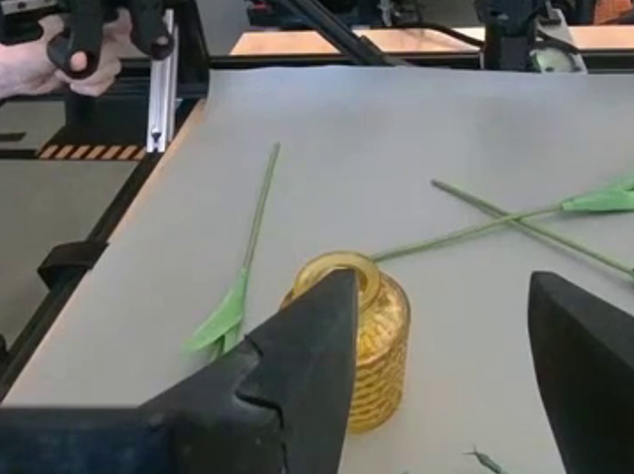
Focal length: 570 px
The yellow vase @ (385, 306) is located 0.197 meters from the end effector's fingertips.
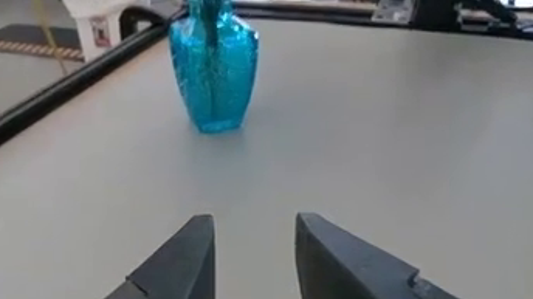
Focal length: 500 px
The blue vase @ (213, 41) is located 0.343 meters from the end effector's fingertips.
